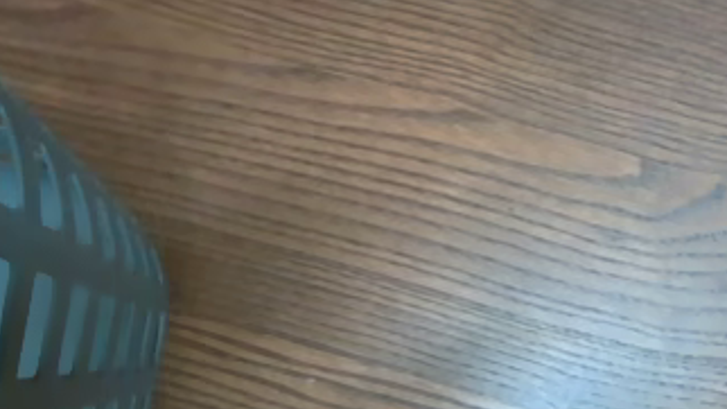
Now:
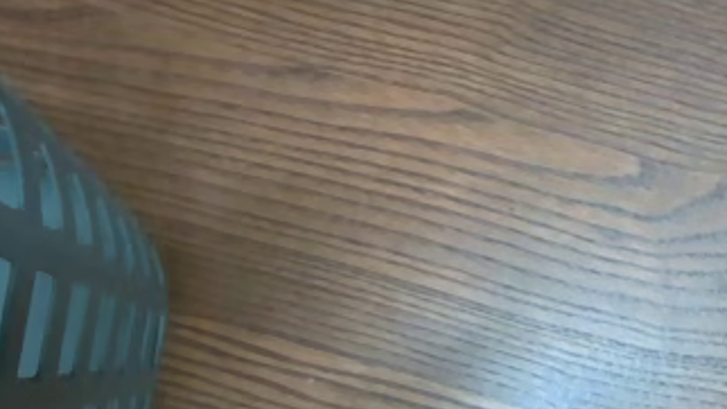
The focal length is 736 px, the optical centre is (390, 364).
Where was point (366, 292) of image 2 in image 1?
[366, 292]
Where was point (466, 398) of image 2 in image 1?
[466, 399]
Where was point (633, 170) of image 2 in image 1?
[634, 170]
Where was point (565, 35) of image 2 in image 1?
[566, 34]
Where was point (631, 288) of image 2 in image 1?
[631, 288]
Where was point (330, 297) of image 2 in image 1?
[330, 297]
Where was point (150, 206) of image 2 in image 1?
[150, 206]
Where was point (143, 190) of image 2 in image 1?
[143, 190]
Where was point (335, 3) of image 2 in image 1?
[335, 2]
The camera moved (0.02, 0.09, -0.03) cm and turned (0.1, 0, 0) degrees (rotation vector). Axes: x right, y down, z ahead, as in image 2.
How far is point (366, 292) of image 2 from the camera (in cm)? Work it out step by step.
Match in image 1: (366, 292)
Lens distortion: small
Corrected for the turn = (366, 292) rotated by (-0.1, 0, 0) degrees = (366, 293)
Parallax in y = 293 - 292 = 1 px, too small to triangulate
Estimated depth ≈ 33.2 cm
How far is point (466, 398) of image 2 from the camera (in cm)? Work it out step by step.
Match in image 1: (466, 399)
Lens distortion: small
Corrected for the turn = (466, 399) rotated by (-0.1, 0, 0) degrees = (466, 400)
Parallax in y = 400 - 398 = 2 px, too small to triangulate
Estimated depth ≈ 33.1 cm
